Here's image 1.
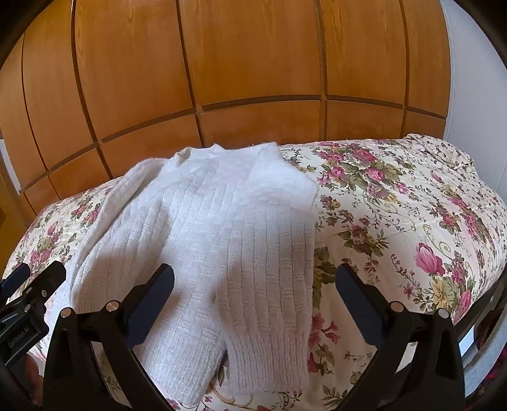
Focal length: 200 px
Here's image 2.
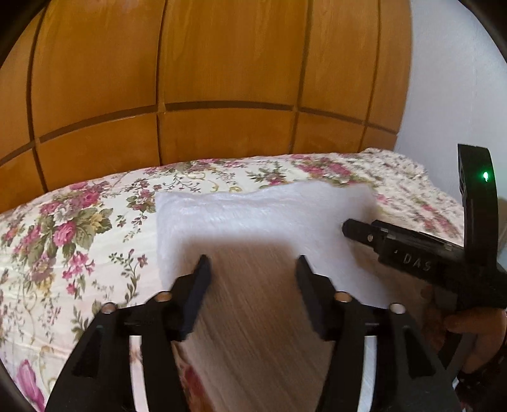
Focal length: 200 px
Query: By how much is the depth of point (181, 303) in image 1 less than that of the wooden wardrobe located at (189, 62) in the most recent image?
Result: 0.152 m.
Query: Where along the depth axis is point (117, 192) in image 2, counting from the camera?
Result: Around 0.301 m.
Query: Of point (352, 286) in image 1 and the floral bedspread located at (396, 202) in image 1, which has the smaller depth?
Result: Point (352, 286) in image 1.
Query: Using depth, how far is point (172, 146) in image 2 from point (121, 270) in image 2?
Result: Around 0.361 m.
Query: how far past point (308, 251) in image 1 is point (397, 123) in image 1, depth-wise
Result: Around 0.337 m.
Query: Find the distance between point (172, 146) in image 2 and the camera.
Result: Around 0.447 m.
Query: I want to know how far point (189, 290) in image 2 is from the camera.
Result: Around 0.080 m.
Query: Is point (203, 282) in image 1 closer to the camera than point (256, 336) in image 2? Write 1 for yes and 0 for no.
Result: 0
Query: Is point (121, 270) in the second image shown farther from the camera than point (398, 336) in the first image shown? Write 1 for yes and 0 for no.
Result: 1
